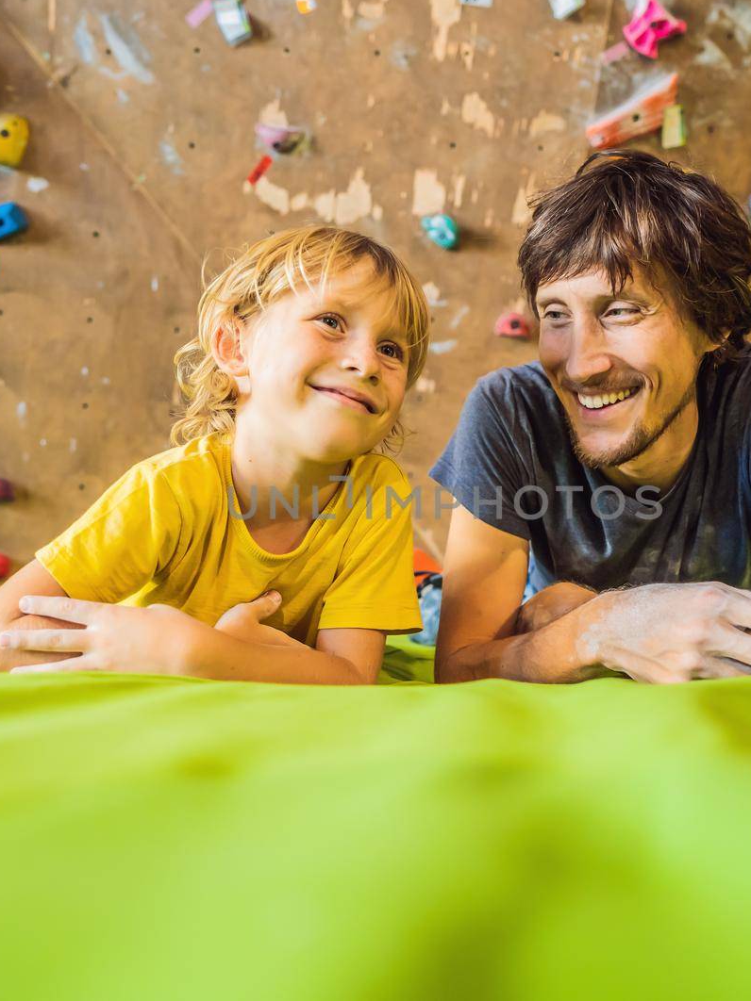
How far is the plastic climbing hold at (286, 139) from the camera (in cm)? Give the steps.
Edge pixels: (255, 136), (309, 142)
Actual span ≈ 14.1 cm
Span in the image = sqrt((309 - 255)^2 + (142 - 136)^2) = 54 px
Focal length ≈ 840 px
Distance = focal length * actual span / span in the image = 840 * 14.1 / 54 = 219.3 cm
